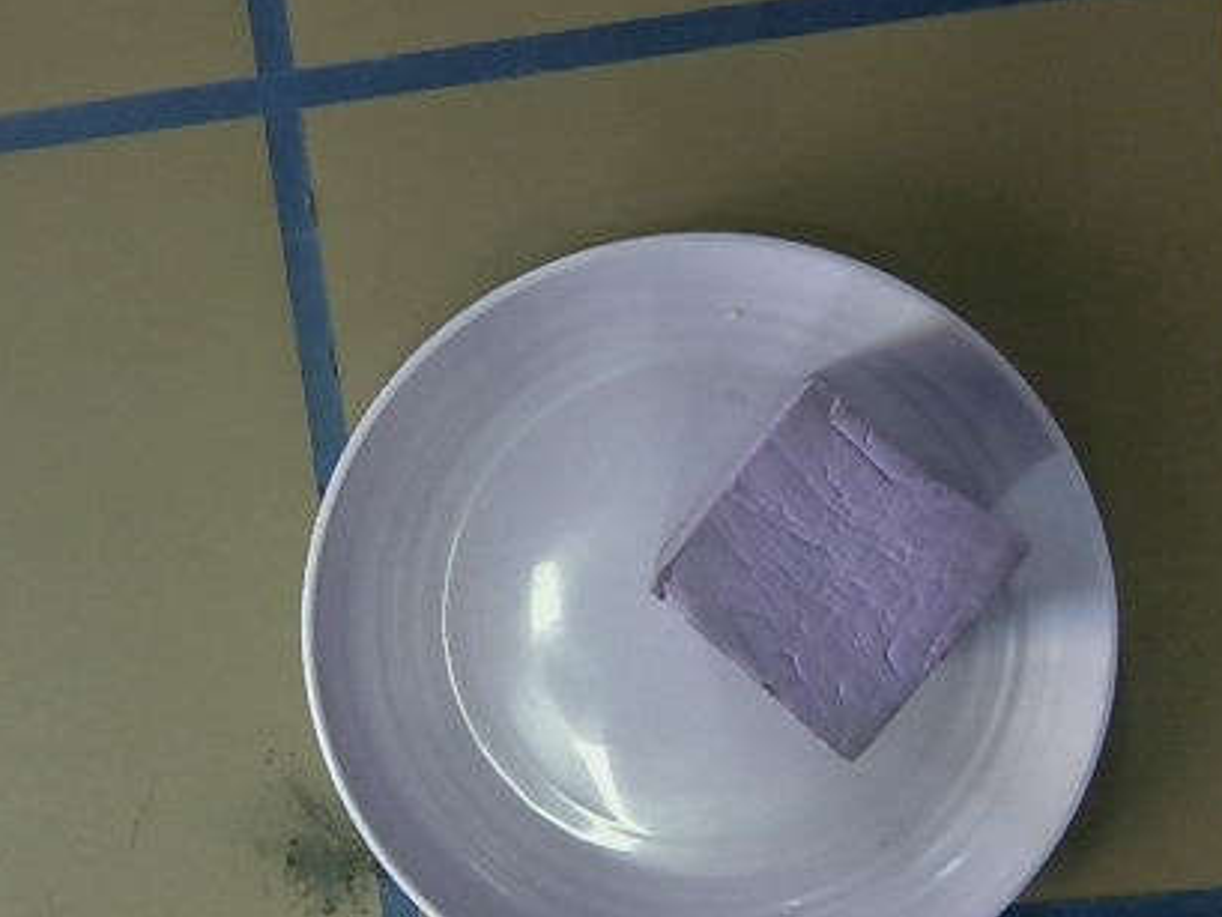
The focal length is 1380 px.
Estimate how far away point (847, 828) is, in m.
0.362
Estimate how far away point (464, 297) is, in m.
0.357
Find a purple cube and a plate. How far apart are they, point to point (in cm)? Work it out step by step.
Purple cube: at (838, 572), depth ~ 29.3 cm
Plate: at (566, 775), depth ~ 36.9 cm
Difference across the image ~ 8.3 cm
Depth difference = 36.9 - 29.3 = 7.6 cm
Straight-line distance = sqrt(difference across the image**2 + depth difference**2) = sqrt(8.3**2 + 7.6**2) = 11.3 cm
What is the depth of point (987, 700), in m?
0.352
